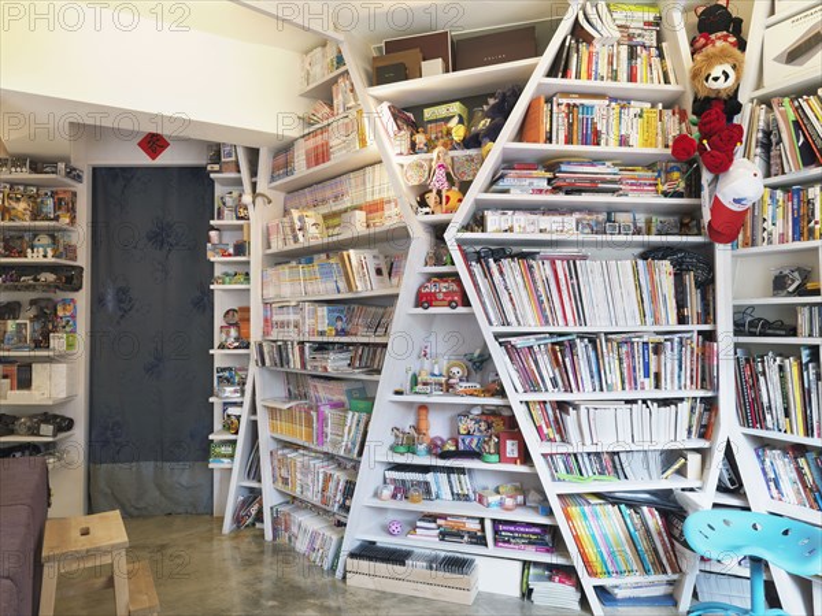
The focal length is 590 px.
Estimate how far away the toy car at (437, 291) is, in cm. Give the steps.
Edges: (417, 293), (464, 292)
Physical size ~ 21.7 cm
Size in pixels = sqrt((464 - 417)**2 + (293 - 292)**2) = 47 px
Depth = focal length * physical size / size in pixels = 590 * 21.7 / 47 = 272.4 cm
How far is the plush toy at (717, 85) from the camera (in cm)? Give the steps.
Edges: (732, 44), (727, 120)
Physical size ~ 31.6 cm
Size in pixels = sqrt((732 - 727)**2 + (120 - 44)**2) = 76 px
Depth = focal length * physical size / size in pixels = 590 * 31.6 / 76 = 245.3 cm
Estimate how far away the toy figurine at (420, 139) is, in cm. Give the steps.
Edges: (419, 128), (421, 153)
Physical size ~ 12.1 cm
Size in pixels = sqrt((421 - 419)**2 + (153 - 128)**2) = 25 px
Depth = focal length * physical size / size in pixels = 590 * 12.1 / 25 = 285.6 cm
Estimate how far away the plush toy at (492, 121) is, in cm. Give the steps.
Edges: (518, 85), (473, 149)
Physical size ~ 35.4 cm
Size in pixels = sqrt((518 - 473)**2 + (149 - 85)**2) = 78 px
Depth = focal length * physical size / size in pixels = 590 * 35.4 / 78 = 267.8 cm
